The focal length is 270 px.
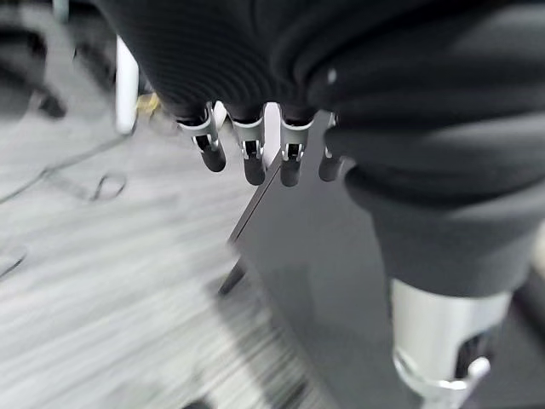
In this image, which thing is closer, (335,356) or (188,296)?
(335,356)

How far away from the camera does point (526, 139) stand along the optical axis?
0.142 ft

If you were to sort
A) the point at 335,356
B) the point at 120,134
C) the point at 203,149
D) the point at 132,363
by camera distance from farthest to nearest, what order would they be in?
the point at 120,134
the point at 132,363
the point at 335,356
the point at 203,149

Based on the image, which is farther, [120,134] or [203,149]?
[120,134]

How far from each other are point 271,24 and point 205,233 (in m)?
0.78

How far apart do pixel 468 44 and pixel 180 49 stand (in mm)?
59

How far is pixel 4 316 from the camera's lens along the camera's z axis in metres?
0.47

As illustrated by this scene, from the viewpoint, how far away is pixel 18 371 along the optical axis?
1.451 feet

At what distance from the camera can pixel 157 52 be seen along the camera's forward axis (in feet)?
0.22

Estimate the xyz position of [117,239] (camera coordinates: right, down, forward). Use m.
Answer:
(-0.400, 0.043, 0.658)

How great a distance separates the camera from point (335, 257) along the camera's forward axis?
0.37 metres

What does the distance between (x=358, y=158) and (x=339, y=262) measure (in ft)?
1.05

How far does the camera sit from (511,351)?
0.848 feet

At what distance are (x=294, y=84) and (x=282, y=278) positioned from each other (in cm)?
40.8

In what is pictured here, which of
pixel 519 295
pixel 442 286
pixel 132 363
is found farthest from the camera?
pixel 132 363

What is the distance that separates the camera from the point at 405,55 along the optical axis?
0.143 feet

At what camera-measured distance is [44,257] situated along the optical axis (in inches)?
21.97

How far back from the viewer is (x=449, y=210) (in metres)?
0.05

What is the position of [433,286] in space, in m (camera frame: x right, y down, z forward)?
(0.038, 0.016, 0.066)

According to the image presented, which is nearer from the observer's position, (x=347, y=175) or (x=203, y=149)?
(x=347, y=175)

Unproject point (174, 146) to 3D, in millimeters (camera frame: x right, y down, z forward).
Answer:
(-367, -263, 936)

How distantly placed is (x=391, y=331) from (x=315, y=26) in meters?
0.37

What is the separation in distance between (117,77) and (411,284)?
36.38 inches
